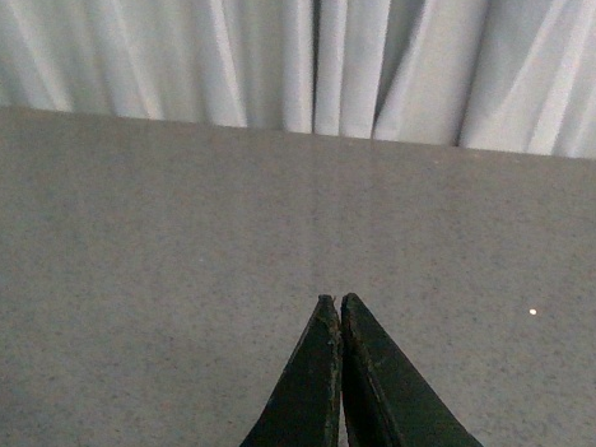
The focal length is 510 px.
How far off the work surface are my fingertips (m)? 0.226
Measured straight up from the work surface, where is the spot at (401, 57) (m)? 0.114
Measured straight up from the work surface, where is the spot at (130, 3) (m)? 0.155
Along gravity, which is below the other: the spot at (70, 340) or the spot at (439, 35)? spot at (70, 340)
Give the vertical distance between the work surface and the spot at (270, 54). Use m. 0.099
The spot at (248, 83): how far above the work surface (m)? 0.059
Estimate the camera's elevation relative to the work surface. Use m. 0.301
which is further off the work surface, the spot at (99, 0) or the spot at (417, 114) spot at (99, 0)
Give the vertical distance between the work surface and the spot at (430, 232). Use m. 0.000
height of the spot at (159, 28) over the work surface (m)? 0.122
